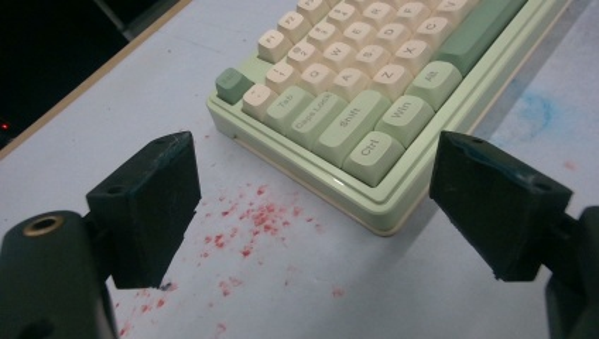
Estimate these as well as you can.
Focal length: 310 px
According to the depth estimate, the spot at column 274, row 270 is 0.15 m from the camera.
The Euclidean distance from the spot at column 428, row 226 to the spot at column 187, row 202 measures 0.10 m.
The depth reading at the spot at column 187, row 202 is 0.09 m.
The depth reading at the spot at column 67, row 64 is 1.41 m.
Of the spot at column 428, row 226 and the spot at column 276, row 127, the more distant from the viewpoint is the spot at column 276, row 127.
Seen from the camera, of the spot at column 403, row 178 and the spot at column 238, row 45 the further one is the spot at column 238, row 45.
